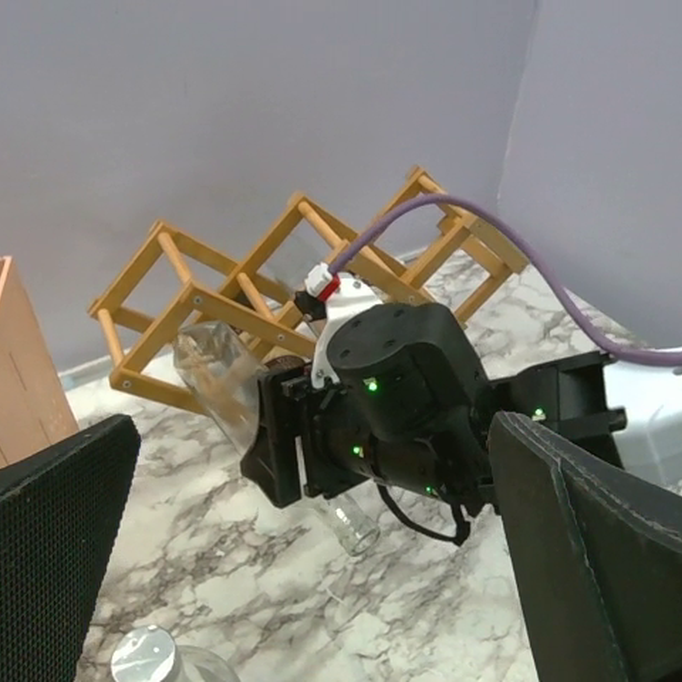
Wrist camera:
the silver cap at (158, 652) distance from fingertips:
228 mm
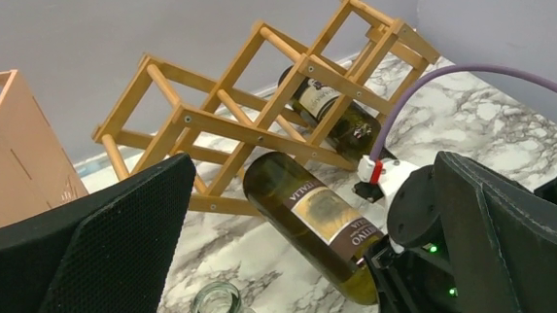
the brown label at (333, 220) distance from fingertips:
305 mm
